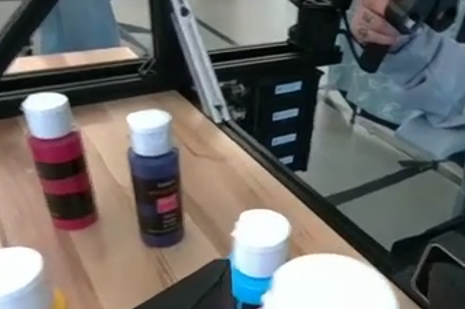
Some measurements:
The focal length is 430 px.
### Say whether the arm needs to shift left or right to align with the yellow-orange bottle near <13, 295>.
Left

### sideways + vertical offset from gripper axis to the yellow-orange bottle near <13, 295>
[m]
Left: 0.117 meters, down: 0.029 meters

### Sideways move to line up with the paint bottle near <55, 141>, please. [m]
Left: 0.174 meters

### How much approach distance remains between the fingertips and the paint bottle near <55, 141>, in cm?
~19.3 centimeters

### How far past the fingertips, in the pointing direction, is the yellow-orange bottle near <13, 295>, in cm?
~4.5 centimeters

